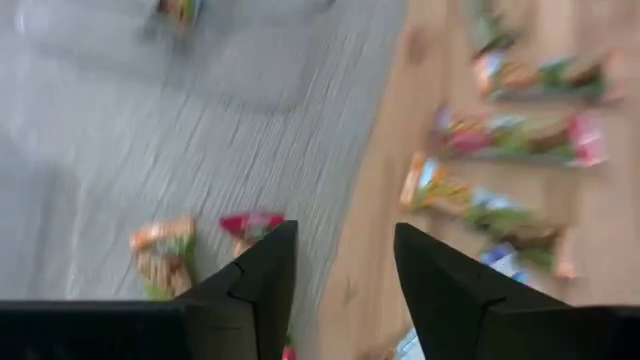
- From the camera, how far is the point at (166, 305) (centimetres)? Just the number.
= 3.6
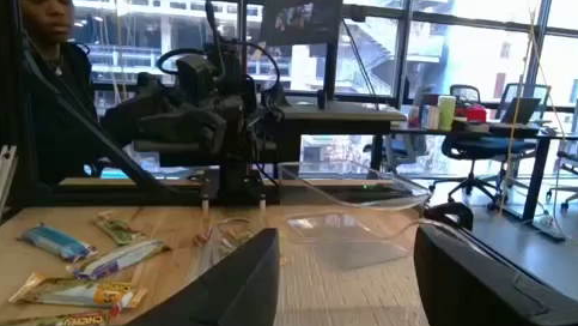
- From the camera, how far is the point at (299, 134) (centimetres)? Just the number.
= 109.1
